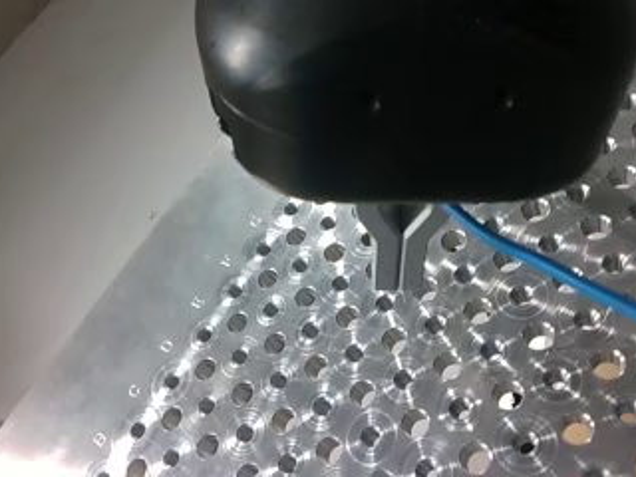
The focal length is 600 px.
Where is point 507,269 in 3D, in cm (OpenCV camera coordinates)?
(6.1, 1.0, 19.2)

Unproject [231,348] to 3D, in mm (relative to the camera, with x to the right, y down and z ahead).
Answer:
(-32, 41, 223)

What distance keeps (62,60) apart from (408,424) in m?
2.06

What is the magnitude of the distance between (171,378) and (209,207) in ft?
0.25

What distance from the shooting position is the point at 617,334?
0.17 m

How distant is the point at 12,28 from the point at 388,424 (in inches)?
95.22

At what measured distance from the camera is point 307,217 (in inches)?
9.47

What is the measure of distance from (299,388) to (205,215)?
0.321 feet

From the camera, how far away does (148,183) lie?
1.45 meters

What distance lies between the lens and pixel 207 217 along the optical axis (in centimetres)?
26.5

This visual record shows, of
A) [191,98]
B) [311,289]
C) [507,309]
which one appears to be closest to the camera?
[507,309]

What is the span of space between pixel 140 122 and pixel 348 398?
1.52 metres

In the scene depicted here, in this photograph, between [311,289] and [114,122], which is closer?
[311,289]

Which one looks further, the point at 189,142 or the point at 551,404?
the point at 189,142

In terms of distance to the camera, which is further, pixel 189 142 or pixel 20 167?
pixel 20 167

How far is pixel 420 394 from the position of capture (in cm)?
18.3

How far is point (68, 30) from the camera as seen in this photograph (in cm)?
206.5

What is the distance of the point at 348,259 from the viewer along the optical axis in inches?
8.70

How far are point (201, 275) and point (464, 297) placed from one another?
4.31 inches

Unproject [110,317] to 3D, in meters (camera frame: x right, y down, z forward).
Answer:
(-0.087, 0.033, 0.258)

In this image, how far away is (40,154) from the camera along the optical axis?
1722 mm

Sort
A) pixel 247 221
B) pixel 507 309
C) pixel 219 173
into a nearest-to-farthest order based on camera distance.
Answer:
pixel 507 309, pixel 247 221, pixel 219 173

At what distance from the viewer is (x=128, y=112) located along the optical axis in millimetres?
1648
